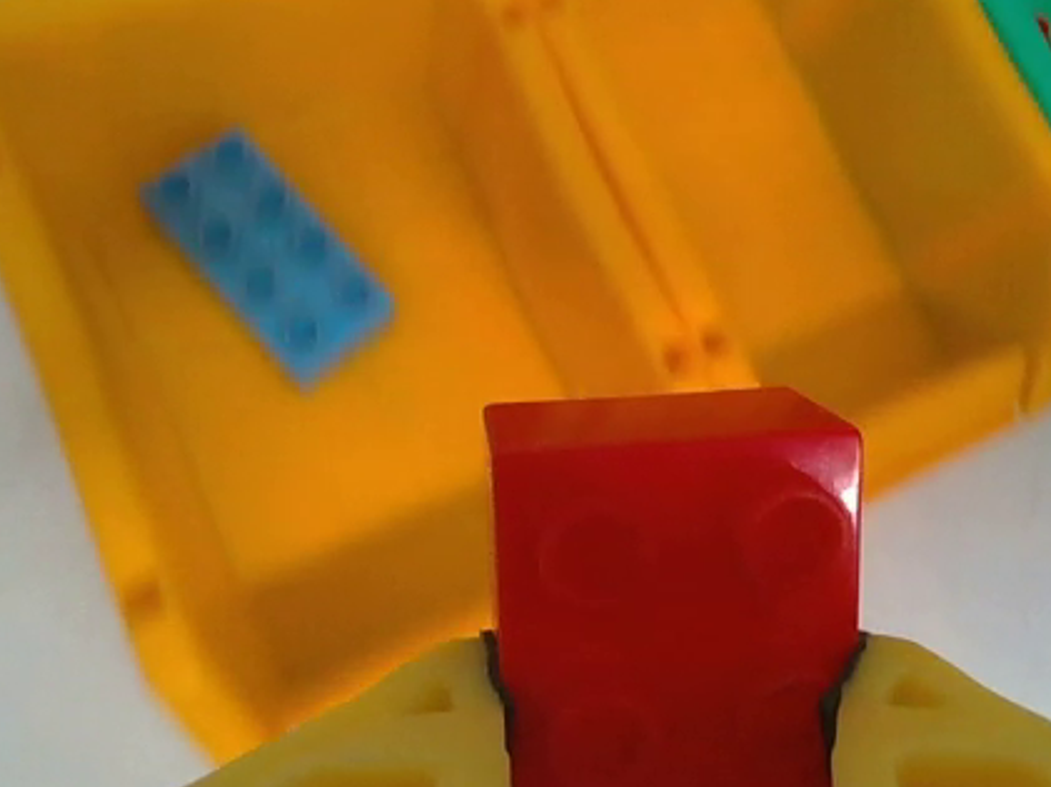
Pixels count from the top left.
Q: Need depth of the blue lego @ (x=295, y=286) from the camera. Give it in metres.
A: It's about 0.250 m away.
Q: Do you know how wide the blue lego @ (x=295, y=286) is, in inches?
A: roughly 1.2 in
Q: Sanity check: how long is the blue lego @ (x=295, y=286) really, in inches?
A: Best guess, 2.5 in.
